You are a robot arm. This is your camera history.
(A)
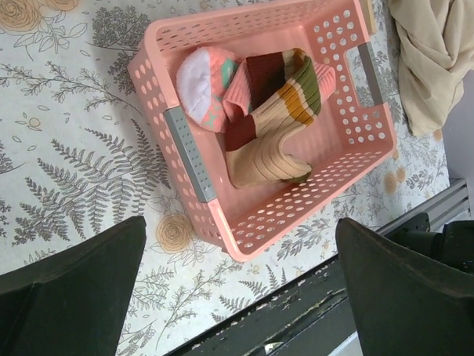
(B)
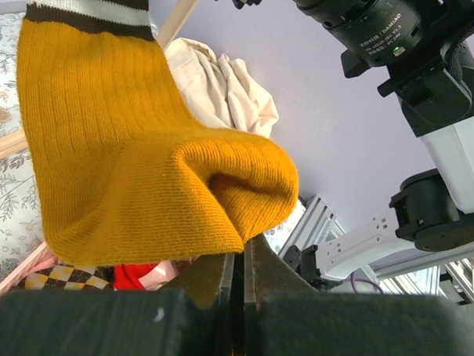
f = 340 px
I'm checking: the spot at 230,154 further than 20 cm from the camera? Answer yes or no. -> No
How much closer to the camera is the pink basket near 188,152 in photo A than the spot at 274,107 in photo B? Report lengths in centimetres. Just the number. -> 60.6
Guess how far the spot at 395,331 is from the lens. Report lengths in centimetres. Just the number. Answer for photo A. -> 8.9
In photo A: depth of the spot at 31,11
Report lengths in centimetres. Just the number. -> 28.2
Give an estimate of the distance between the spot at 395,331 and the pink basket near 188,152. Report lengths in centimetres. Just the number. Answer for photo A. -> 20.4
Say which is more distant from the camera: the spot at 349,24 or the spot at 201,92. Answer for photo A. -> spot at 349,24
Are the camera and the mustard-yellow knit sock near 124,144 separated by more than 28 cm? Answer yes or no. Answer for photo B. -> No
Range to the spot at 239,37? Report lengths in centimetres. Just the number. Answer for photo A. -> 39.2
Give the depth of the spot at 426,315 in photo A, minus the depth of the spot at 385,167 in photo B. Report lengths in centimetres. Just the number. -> -76.1
